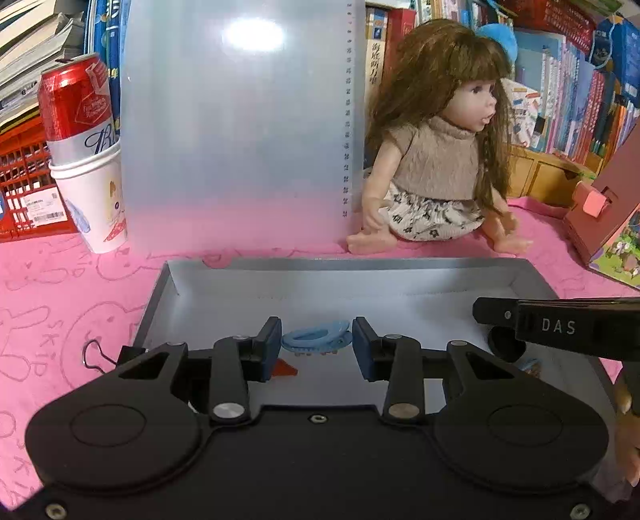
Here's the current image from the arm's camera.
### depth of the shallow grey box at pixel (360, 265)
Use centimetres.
Looks like 20.8 centimetres.

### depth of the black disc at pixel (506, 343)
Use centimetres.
Looks like 18.2 centimetres.

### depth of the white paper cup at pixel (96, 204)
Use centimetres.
Looks like 20.5 centimetres.

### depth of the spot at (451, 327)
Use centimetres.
Looks like 19.7 centimetres.

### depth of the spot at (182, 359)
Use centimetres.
Looks like 8.1 centimetres.

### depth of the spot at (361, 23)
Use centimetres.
Looks like 21.6 centimetres.

